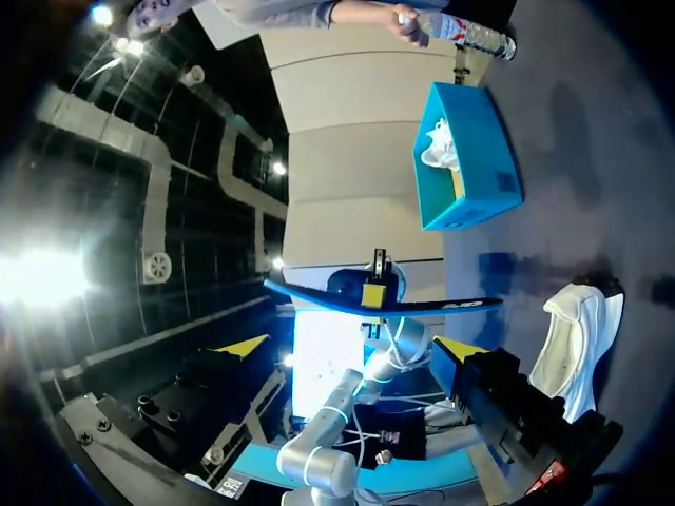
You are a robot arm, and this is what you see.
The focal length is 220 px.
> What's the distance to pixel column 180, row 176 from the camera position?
276.4 cm
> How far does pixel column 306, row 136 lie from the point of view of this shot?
207.9 cm
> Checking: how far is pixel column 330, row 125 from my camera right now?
204.4 cm
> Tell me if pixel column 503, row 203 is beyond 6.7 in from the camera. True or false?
true
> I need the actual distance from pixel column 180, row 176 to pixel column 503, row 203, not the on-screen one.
424.4 cm
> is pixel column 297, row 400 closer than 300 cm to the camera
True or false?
true
